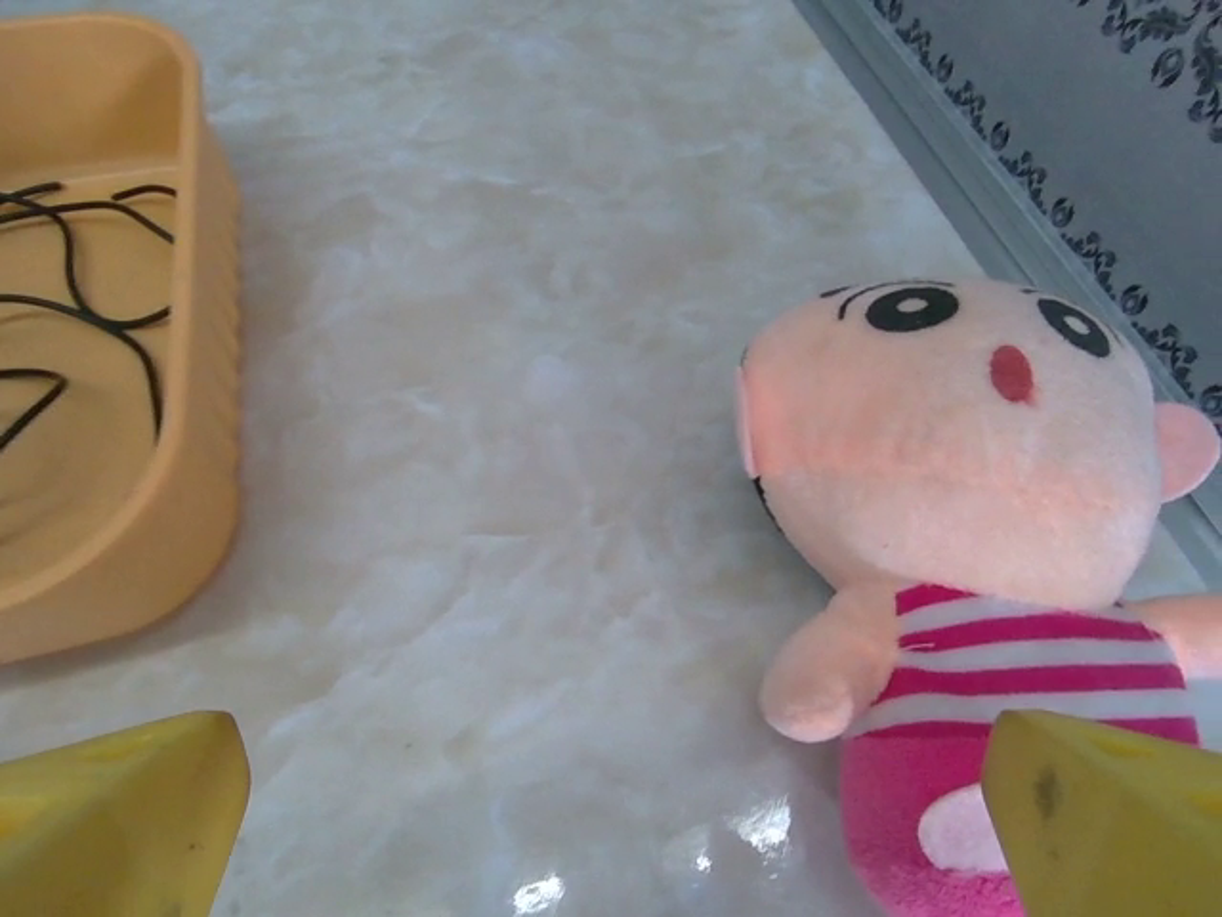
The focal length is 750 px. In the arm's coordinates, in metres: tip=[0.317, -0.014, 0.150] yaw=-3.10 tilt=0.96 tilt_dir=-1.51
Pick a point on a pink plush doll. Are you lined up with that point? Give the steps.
Pink plush doll: pixel (995, 495)
Spot straight below the gripper: (624, 826)
Gap right in the picture ≈ 0.087 m
Gap up in the picture ≈ 0.063 m
Picture right, in the arm's axes = (cos(yaw), sin(yaw)) = (cos(-3.10), sin(-3.10)) = (-0.999, -0.042)
Picture up, in the arm's axes = (-sin(yaw), cos(yaw)) = (0.042, -0.999)
Move = gap right × picture right + gap up × picture up = 0.087 × (-0.999, -0.042) + 0.063 × (0.042, -0.999) = (-0.084, -0.067) m
Target = tip + move = (0.317, -0.014) + (-0.084, -0.067) = (0.233, -0.081) m
Length of the move = √((-0.084)² + (-0.067)²) = 0.107 m
Lined up (within 0.02 m)? 0.107 ≥ 0.02, so no
